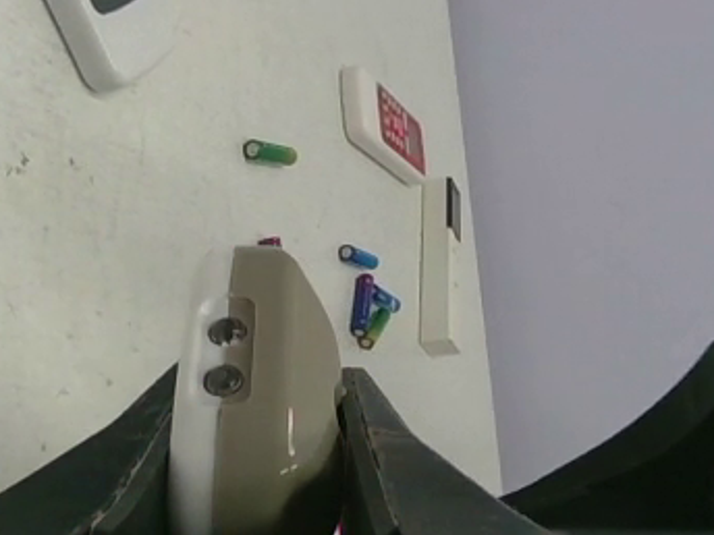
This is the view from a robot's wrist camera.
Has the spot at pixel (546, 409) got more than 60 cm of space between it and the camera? yes
